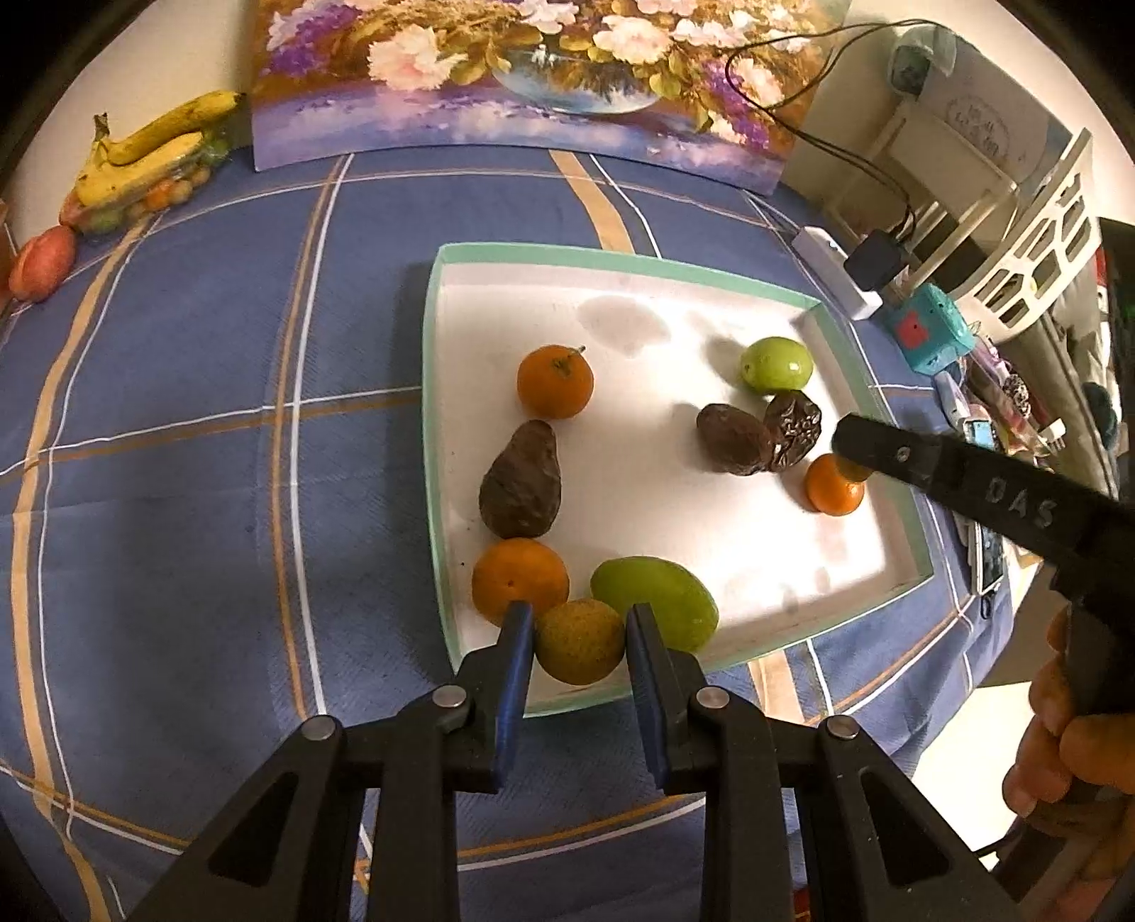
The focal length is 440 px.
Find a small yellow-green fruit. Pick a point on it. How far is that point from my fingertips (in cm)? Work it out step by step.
Where the fingertips would meet: pixel (573, 611), depth ≈ 13.1 cm
Small yellow-green fruit: pixel (579, 646), depth ≈ 10.9 cm
Ahead = object depth − fingertip depth = 10.9 − 13.1 = -2.2 cm
Right of the fingertips ≈ 0.2 cm
Down from the fingertips ≈ 0.4 cm
Straight-line distance = √(ahead² + right² + down²) = √((-2.2)² + 0.2² + 0.4²) = 2.2 cm
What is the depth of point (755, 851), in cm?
4.0
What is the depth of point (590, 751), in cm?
15.5
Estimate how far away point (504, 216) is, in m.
0.255
